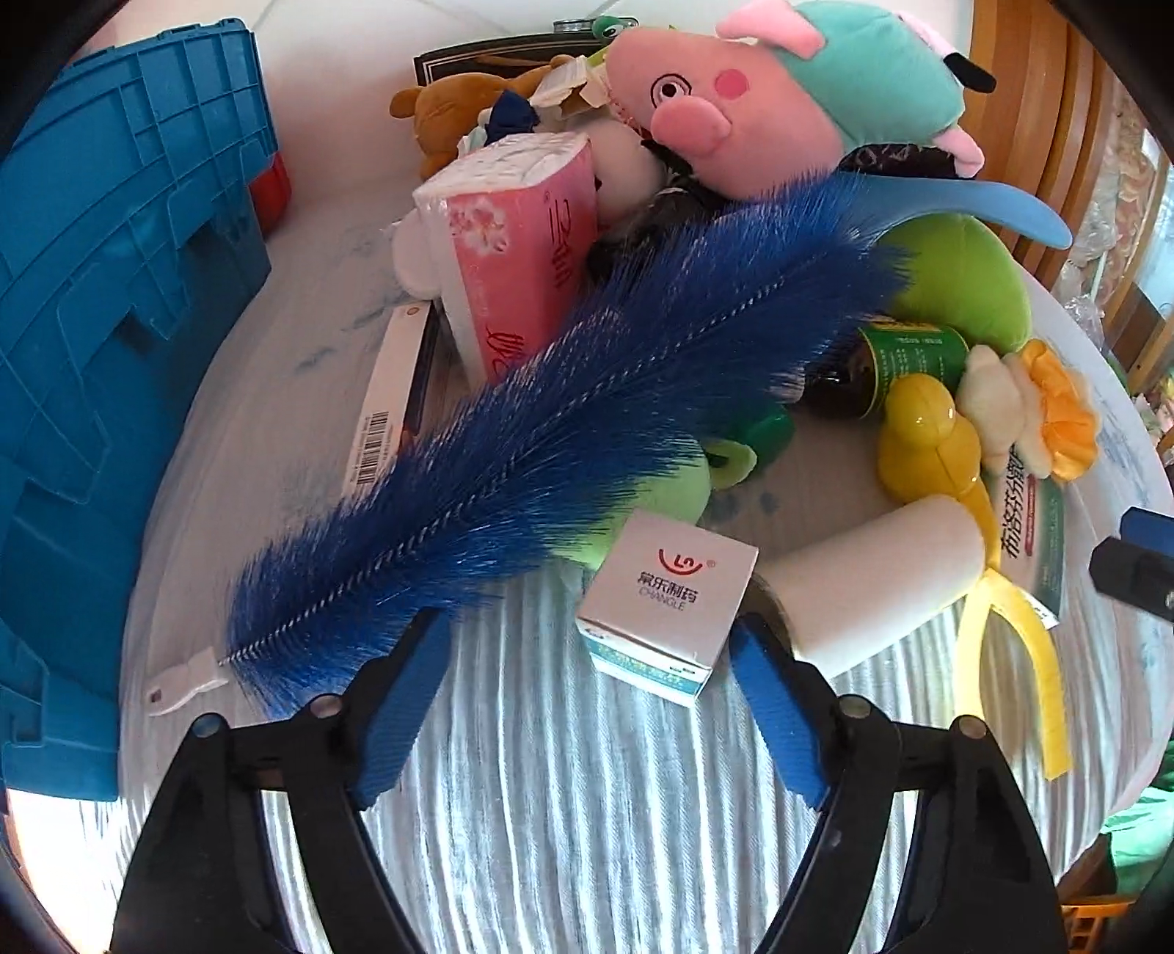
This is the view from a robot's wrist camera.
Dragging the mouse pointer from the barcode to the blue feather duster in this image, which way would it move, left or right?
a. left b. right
b. right
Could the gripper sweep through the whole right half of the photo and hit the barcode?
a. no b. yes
a. no
